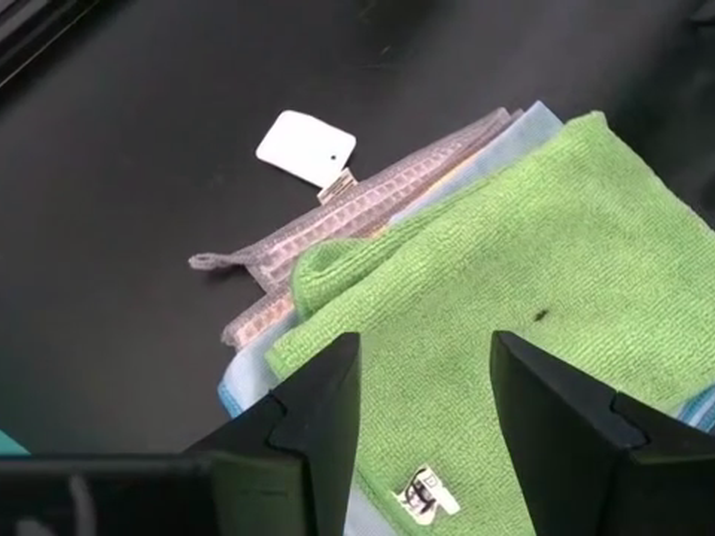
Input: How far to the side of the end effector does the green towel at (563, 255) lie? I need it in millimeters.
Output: 74 mm right
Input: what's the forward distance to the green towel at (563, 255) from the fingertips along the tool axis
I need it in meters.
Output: Approx. 0.120 m
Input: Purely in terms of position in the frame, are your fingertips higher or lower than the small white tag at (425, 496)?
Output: Higher
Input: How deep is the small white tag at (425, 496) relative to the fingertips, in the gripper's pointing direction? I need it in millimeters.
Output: Approx. 53 mm
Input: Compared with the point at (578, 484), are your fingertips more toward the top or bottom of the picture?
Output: Top
